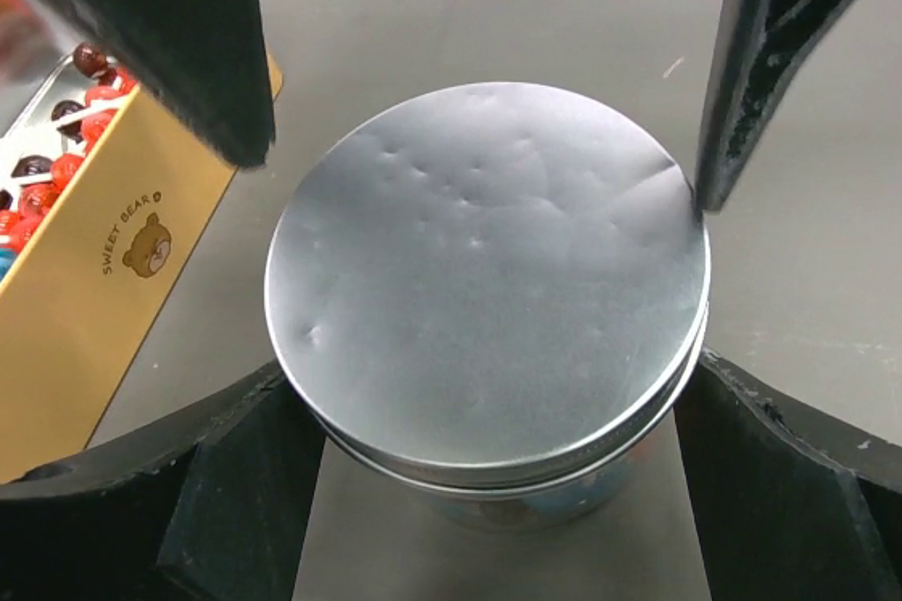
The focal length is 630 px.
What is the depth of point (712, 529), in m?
0.118
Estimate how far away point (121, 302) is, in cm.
19.2
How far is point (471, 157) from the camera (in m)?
0.124
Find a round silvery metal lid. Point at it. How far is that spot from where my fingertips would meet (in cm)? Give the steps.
Where the fingertips would meet: at (500, 356), depth: about 14.9 cm
Round silvery metal lid: at (490, 261), depth: about 11.1 cm
Ahead = object depth - fingertip depth = 11.1 - 14.9 = -3.8 cm
Right of the fingertips: about -0.2 cm
Down from the fingertips: about -2.1 cm
Total distance = sqrt(ahead^2 + right^2 + down^2) = sqrt((-3.8)^2 + (-0.2)^2 + (-2.1)^2) = 4.3 cm
